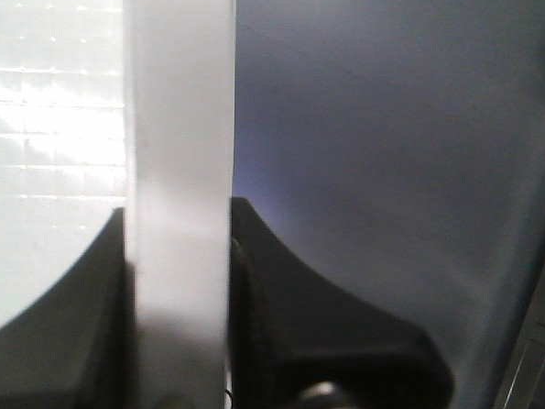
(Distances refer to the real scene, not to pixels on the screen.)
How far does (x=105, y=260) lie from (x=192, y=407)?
0.03 meters

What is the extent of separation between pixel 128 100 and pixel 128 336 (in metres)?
0.05

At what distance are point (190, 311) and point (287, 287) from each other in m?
0.02

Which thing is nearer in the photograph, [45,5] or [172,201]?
[172,201]

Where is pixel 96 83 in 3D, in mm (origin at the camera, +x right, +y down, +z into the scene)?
(-105, -72, 270)

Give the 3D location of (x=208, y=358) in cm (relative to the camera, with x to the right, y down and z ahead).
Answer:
(-1.3, 3.0, 9.0)

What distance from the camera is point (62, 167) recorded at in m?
0.27

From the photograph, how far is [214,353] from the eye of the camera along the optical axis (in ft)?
0.30

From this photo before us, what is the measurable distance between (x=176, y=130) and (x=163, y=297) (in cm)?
3.3

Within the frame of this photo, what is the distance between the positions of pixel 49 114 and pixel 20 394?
0.838 ft

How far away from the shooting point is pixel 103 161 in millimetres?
277

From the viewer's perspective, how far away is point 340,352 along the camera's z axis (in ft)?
0.19

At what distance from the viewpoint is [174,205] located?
9.0 cm

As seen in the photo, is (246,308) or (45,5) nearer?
(246,308)

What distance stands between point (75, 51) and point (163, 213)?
0.725 feet

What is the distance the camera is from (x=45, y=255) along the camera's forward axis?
28.1 centimetres

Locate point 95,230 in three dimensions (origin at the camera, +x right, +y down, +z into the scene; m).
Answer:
(-0.109, 0.016, 0.282)

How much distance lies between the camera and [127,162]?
9.0 centimetres

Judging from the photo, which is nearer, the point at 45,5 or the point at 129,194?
the point at 129,194

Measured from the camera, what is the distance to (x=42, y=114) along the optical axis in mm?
271

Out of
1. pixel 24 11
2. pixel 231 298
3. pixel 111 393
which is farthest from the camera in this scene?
pixel 24 11

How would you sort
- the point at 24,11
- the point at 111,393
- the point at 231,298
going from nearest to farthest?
the point at 111,393 < the point at 231,298 < the point at 24,11

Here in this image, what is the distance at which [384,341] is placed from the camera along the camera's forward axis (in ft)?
0.20
